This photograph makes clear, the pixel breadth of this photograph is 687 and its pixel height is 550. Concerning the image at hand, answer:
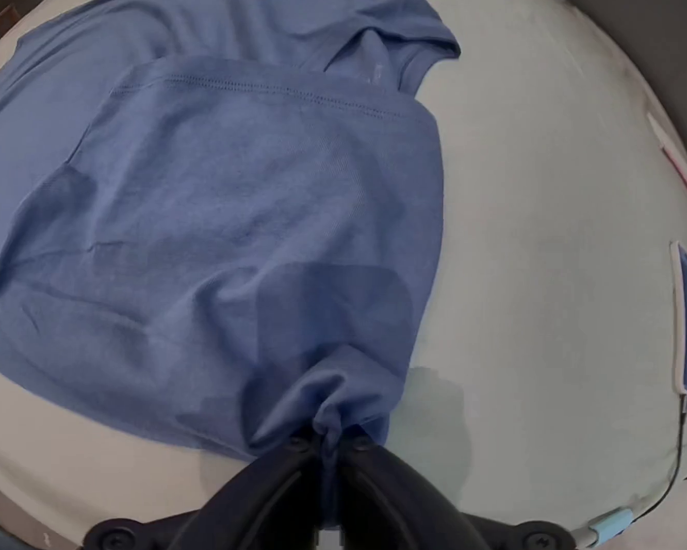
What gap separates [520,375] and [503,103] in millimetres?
183

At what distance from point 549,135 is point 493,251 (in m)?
0.124

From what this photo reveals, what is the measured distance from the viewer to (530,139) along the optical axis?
164 millimetres

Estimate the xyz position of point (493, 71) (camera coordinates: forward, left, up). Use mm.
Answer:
(184, -122, 169)

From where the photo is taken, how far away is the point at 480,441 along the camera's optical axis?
120 mm

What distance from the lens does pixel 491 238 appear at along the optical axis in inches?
5.60

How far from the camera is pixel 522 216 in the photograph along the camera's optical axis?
0.145 m

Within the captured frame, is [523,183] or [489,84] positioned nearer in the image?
[523,183]

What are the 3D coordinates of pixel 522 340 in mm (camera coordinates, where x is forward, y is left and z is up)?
(131, -93, -32)

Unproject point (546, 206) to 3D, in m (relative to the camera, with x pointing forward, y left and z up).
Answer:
(0.148, -0.122, 0.044)

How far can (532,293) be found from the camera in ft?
0.445

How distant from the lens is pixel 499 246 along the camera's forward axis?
141 mm

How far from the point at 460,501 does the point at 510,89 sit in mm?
281

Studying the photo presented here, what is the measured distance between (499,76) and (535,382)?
226 mm

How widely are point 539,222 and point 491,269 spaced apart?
0.155 feet

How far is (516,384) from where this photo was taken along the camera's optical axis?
12.6 centimetres

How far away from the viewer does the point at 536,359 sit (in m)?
0.129

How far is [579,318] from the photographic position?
13.4 cm

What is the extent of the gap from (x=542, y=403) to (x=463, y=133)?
0.162 m
